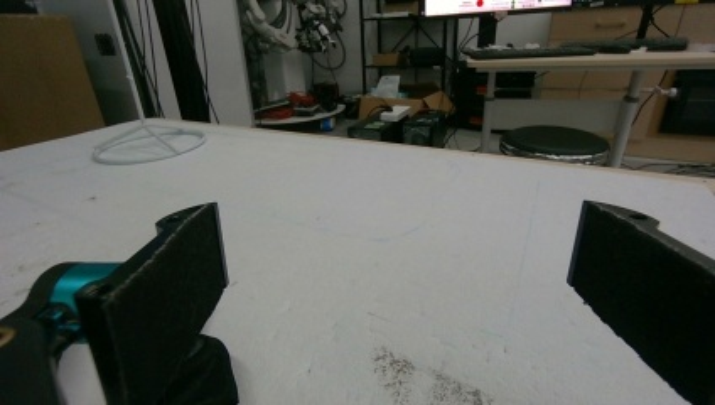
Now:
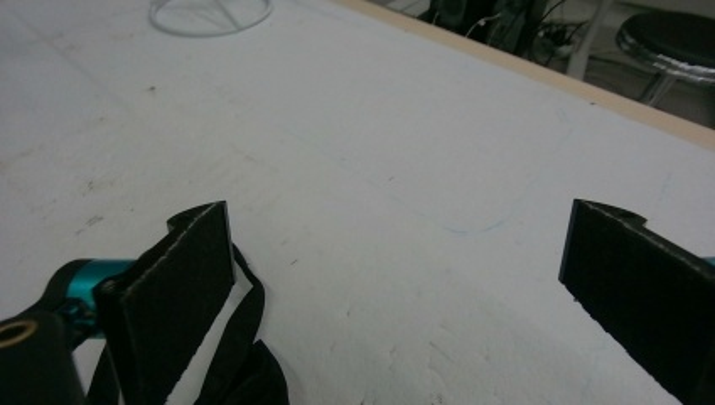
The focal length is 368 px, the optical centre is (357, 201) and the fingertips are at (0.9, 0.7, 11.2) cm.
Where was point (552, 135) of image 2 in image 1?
[446, 175]
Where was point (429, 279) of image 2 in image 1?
[360, 272]
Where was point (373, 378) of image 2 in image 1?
[318, 348]
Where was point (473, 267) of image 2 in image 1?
[397, 258]
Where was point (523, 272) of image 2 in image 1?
[441, 254]
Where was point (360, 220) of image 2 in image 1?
[293, 247]
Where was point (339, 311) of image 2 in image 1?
[280, 308]
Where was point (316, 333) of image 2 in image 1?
[259, 328]
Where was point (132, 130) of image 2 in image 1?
[70, 226]
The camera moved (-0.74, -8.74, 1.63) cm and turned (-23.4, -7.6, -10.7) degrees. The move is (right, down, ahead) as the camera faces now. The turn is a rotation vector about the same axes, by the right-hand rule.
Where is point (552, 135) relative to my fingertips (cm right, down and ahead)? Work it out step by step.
Match in image 1: (446, 175)
Lens distortion: small
Without the rotation = (446, 175) rotated by (23.4, 7.6, 10.7) degrees = (533, 32)
Shift in y = 32 − 135 = -103 px
Pixels from centre = 32 − 201 = -169 px
Depth = (focal length × move down − pixels from centre × move ahead) / shift = (368 × (-8.74) − (-169) × 1.63) / (-103) = (-3216.32 − (-275.47)) / (-103) = -2940.85 / (-103) = 28.6 cm
Right of the camera = (x − centre x) × depth / focal length = (552 − 357) × 28.6 / 368 = 15.2 cm
Down from the camera = (y − centre y) × depth / focal length = (135 − 201) × 28.6 / 368 = -5.1 cm
From the fingertips = (right, down, depth) − fingertips = (15.2, -5.1, 28.6) − (0.9, 0.7, 11.2) = (14.3, -5.8, 17.4) cm
Would closing now pinch that exact spot? no
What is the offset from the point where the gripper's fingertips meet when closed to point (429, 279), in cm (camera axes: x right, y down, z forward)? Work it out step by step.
Match in image 1: (360, 272)
Lens distortion: small
Without the rotation = (360, 272) rotated by (23.4, 7.6, 10.7) degrees = (411, 124)
Shift in y = 124 − 279 = -155 px
Pixels from centre = 124 − 201 = -77 px
Depth = (focal length × move down − pixels from centre × move ahead) / shift = (368 × (-8.74) − (-77) × 1.63) / (-155) = (-3216.32 − (-125.51)) / (-155) = -3090.81 / (-155) = 19.9 cm
Right of the camera = (x − centre x) × depth / focal length = (429 − 357) × 19.9 / 368 = 3.9 cm
Down from the camera = (y − centre y) × depth / focal length = (279 − 201) × 19.9 / 368 = 4.2 cm
From the fingertips = (right, down, depth) − fingertips = (3.9, 4.2, 19.9) − (0.9, 0.7, 11.2) = (3.0, 3.5, 8.7) cm
Would closing now pinch that exact spot? no
